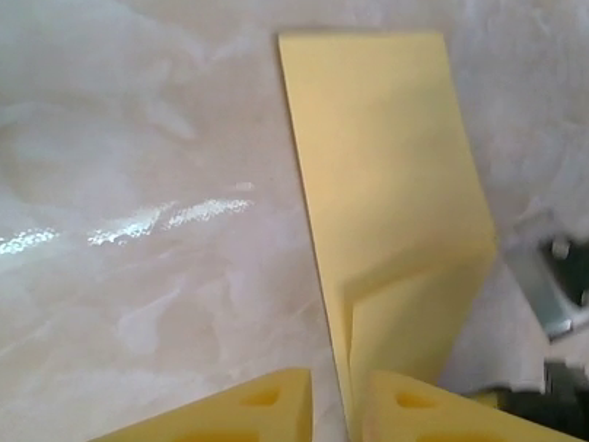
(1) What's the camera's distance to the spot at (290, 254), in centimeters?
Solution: 21.1 cm.
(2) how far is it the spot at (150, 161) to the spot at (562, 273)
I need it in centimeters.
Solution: 12.9 cm.
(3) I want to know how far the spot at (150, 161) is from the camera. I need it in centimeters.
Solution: 18.1 cm.
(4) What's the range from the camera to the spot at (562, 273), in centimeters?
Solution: 16.5 cm.
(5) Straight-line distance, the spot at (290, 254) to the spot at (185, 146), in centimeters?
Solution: 5.5 cm.
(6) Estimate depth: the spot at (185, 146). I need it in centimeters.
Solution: 18.8 cm.
